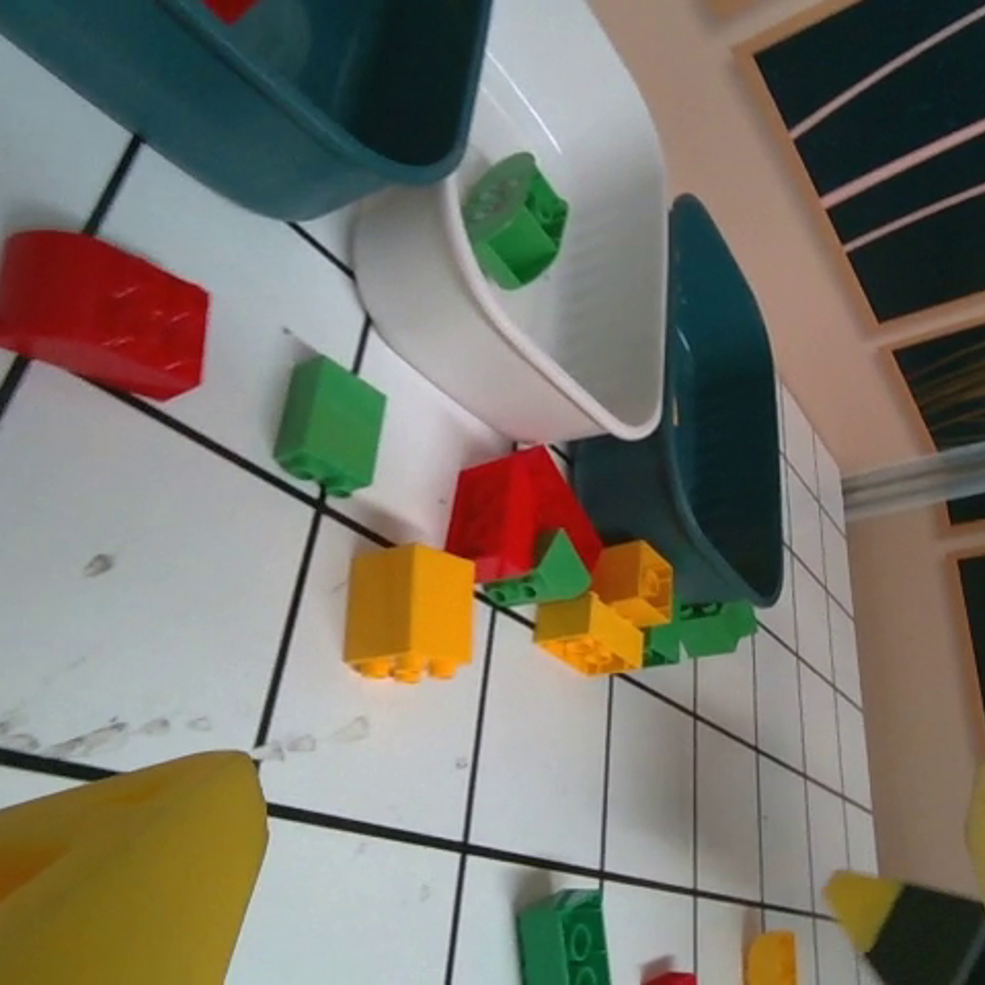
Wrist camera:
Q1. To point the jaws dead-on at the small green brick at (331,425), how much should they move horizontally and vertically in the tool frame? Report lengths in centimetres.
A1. 9.6 cm left, then 3.0 cm down

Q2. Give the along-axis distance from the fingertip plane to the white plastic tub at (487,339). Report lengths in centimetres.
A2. 23.4 cm

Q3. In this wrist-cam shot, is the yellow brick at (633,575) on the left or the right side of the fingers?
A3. right

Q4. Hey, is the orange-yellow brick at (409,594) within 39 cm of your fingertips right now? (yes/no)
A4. yes

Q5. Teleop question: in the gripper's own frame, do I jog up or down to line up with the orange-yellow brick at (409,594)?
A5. down

